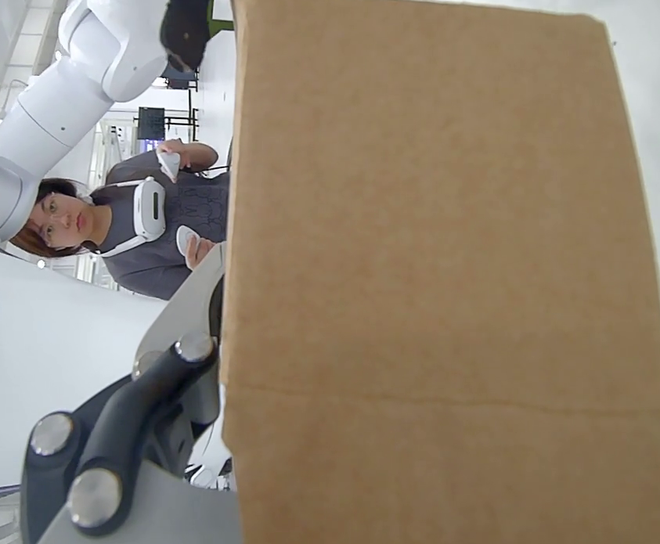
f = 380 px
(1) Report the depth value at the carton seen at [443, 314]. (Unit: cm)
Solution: 6.2
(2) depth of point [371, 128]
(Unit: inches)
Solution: 2.6
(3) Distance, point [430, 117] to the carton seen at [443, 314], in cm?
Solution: 3.6
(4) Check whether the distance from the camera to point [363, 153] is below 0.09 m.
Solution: yes
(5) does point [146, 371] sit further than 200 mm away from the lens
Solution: no
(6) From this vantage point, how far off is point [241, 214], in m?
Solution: 0.060
